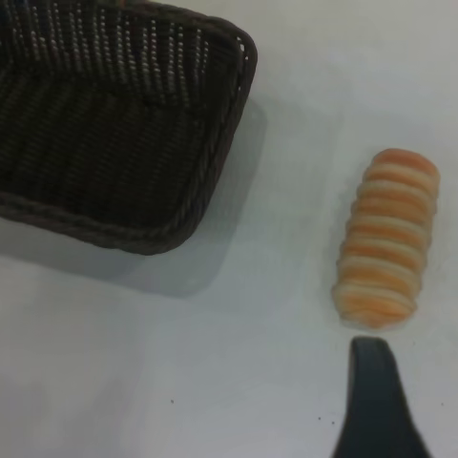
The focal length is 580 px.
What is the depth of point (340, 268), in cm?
43.1
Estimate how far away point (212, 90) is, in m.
0.485
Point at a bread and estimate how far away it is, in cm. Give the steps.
Pixel: (389, 239)
Opposite edges: (367, 326), (406, 150)
Apparent size = √((406 - 367)² + (326 - 150)²) = 180 px
True size ≈ 14.5 cm
Distance = focal length × true size / apparent size = 580 × 14.5 / 180 = 46.7 cm
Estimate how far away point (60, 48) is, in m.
0.511
